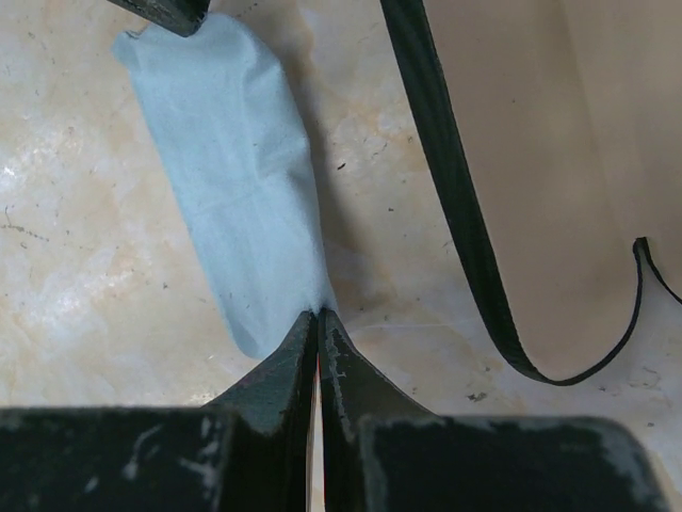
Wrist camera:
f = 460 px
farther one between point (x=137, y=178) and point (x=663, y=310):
point (x=137, y=178)
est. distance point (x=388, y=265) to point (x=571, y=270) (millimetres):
59
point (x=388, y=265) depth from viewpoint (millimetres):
165
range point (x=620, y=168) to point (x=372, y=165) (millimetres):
76
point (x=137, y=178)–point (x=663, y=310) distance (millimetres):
195
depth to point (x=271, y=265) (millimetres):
162
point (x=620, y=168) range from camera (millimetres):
140
